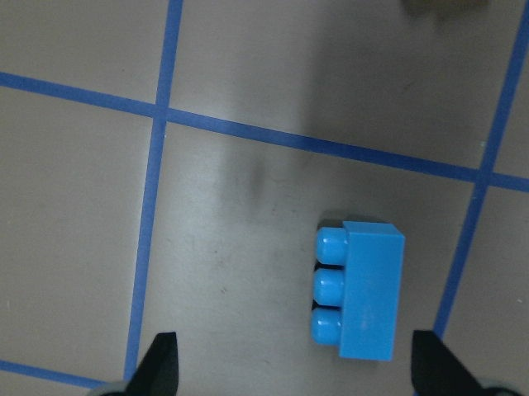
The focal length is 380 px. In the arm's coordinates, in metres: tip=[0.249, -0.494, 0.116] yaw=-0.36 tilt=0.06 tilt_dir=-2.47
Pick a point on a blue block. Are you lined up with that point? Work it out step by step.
Blue block: pixel (364, 289)
Spot straight below the gripper: (290, 250)
Offset right in the picture ≈ 0.048 m
Offset up in the picture ≈ -0.018 m
Picture right, in the arm's axes = (cos(yaw), sin(yaw)) = (cos(-0.36), sin(-0.36)) = (0.936, -0.352)
Picture up, in the arm's axes = (-sin(yaw), cos(yaw)) = (0.352, 0.936)
Move = offset right × picture right + offset up × picture up = 0.048 × (0.936, -0.352) + (-0.018) × (0.352, 0.936) = (0.039, -0.034) m
Target = tip + move = (0.249, -0.494) + (0.039, -0.034) = (0.288, -0.528) m
Distance to move = √(0.039² + (-0.034)²) = 0.052 m
Lined up (within 0.02 m)? 0.052 ≥ 0.02, so no
